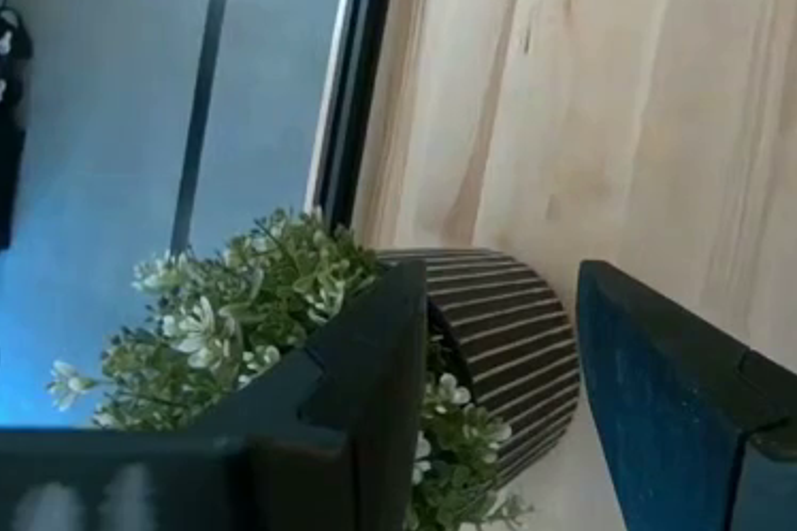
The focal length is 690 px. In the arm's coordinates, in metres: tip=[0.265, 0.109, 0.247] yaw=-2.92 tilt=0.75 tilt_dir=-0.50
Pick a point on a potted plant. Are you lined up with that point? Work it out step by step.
Potted plant: at (241, 303)
Spot straight below the gripper: (792, 269)
Gap right in the picture: about -0.141 m
Gap up in the picture: about -0.010 m
Picture right, in the arm's axes = (cos(yaw), sin(yaw)) = (cos(-2.92), sin(-2.92)) = (-0.976, -0.220)
Picture up, in the arm's axes = (-sin(yaw), cos(yaw)) = (0.220, -0.976)
Move = gap right * picture right + gap up * picture up = -0.141 * (-0.976, -0.220) + (-0.010) * (0.220, -0.976) = (0.135, 0.041) m
Goal = tip + move = (0.265, 0.109) + (0.135, 0.041) = (0.400, 0.150) m
Length of the move = sqrt(0.135^2 + 0.041^2) = 0.141 m
Lined up (within 0.02 m)? 0.141 >= 0.02, so no
